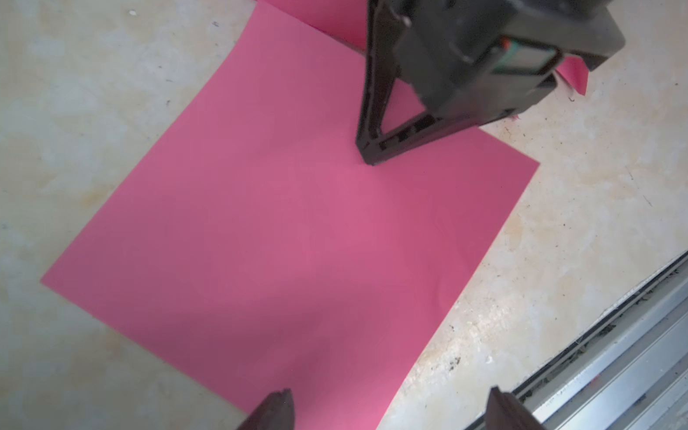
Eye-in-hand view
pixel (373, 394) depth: 6.4 in
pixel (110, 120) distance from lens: 7.0 in
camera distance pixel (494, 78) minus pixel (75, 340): -3.5 in
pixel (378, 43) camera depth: 4.6 in
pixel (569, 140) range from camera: 7.9 in
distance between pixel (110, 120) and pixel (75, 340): 4.2 in
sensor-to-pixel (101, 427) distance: 6.0 in
